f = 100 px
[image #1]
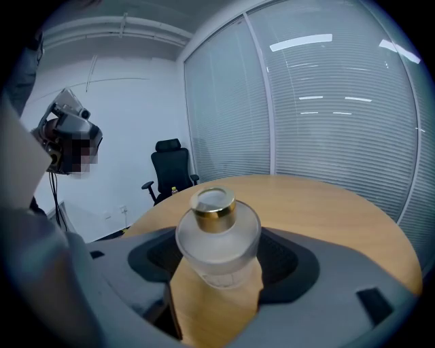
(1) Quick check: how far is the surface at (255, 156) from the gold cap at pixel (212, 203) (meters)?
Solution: 0.824 meters
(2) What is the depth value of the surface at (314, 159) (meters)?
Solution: 0.512 meters
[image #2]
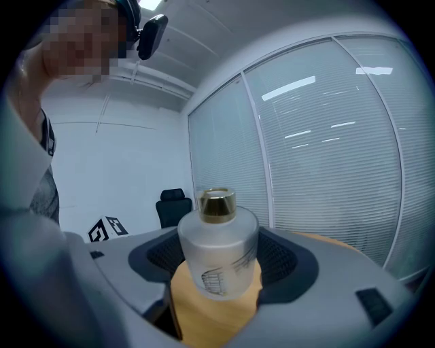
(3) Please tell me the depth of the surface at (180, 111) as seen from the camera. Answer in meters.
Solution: 1.713 meters
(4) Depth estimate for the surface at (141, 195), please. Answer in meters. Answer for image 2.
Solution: 1.205 meters
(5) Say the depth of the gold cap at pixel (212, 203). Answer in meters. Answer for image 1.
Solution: 0.062 meters
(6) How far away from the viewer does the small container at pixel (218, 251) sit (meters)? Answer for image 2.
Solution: 0.055 meters
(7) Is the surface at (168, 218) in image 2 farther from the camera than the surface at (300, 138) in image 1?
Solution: yes
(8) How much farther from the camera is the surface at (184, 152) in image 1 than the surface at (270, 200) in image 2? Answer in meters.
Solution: 0.603 meters
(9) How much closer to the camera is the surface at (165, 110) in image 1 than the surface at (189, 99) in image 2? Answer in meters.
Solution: 0.257 meters
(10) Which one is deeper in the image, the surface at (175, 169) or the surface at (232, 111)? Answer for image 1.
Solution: the surface at (175, 169)
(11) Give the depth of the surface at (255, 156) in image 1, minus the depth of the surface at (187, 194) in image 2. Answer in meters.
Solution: -0.796 meters
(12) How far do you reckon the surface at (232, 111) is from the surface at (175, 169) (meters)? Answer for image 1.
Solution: 1.005 meters
